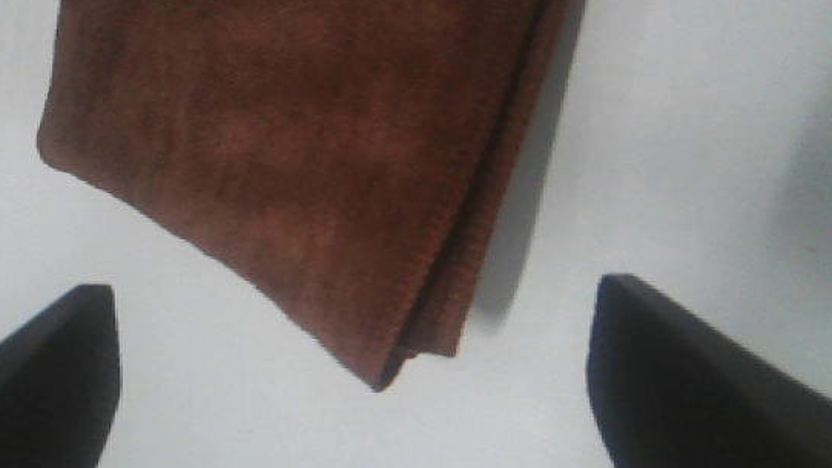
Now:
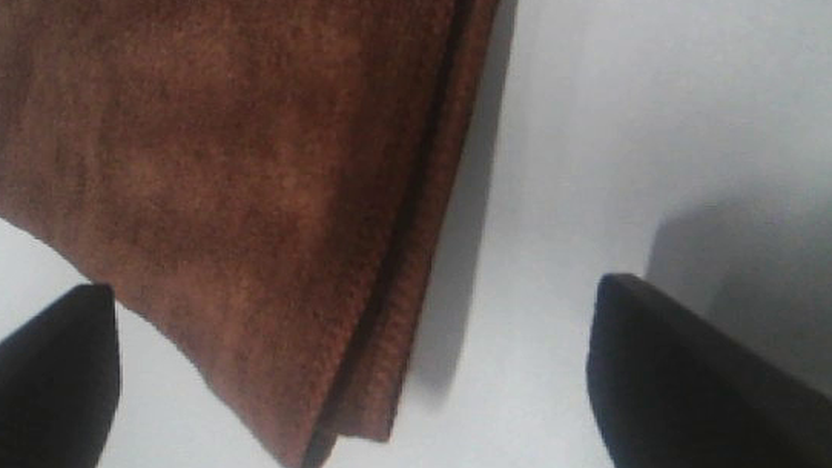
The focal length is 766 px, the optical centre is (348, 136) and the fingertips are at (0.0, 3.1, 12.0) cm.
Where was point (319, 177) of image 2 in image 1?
[410, 129]
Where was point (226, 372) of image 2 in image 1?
[311, 301]
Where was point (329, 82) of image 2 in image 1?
[425, 48]
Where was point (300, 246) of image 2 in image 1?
[388, 188]
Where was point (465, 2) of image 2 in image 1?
out of view
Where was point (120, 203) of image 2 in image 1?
[208, 160]
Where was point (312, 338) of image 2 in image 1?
[397, 265]
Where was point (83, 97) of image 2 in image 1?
[177, 67]
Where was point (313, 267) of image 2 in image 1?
[401, 205]
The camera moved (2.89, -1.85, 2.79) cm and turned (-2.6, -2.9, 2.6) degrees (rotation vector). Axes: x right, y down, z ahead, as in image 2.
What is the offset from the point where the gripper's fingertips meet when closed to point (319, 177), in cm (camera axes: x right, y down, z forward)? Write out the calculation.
Same point in image 1: (410, 129)
Lens distortion: small
With the camera's turn undone = (410, 129) rotated by (2.6, 2.9, -2.6) degrees = (448, 90)
Shift in x = 448 - 319 = 129 px
Pixels from centre = 448 - 348 = 100 px
Depth = (focal length × move right - pixels from centre × move ahead) / shift = (766 × 2.89 - 100 × 2.79) / 129 = (2213.74 - 279) / 129 = 1934.74 / 129 = 15.0 cm
Right of the camera = (x - centre x) × depth / focal length = (319 - 348) × 15.0 / 766 = -0.6 cm
Down from the camera = (y - centre y) × depth / focal length = (177 - 136) × 15.0 / 766 = 0.8 cm
Offset = (right, down, depth) - fingertips = (-0.6, 0.8, 15.0) - (0.0, 3.1, 12.0) = (-0.6, -2.3, 3.0) cm
Between the fingers? no
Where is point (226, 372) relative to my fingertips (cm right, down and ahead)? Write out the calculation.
Same point in image 1: (311, 301)
Lens distortion: small
With the camera's turn undone = (311, 301) rotated by (2.6, 2.9, -2.6) degrees = (357, 265)
Shift in x = 357 - 226 = 131 px
Pixels from centre = 357 - 348 = 9 px
Depth = (focal length × move right - pixels from centre × move ahead) / shift = (766 × 2.89 - 9 × 2.79) / 131 = (2213.74 - 25.11) / 131 = 2188.63 / 131 = 16.7 cm
Right of the camera = (x - centre x) × depth / focal length = (226 - 348) × 16.7 / 766 = -2.7 cm
Down from the camera = (y - centre y) × depth / focal length = (372 - 136) × 16.7 / 766 = 5.1 cm
Offset = (right, down, depth) - fingertips = (-2.7, 5.1, 16.7) - (0.0, 3.1, 12.0) = (-2.7, 2.0, 4.7) cm
Between the fingers? no
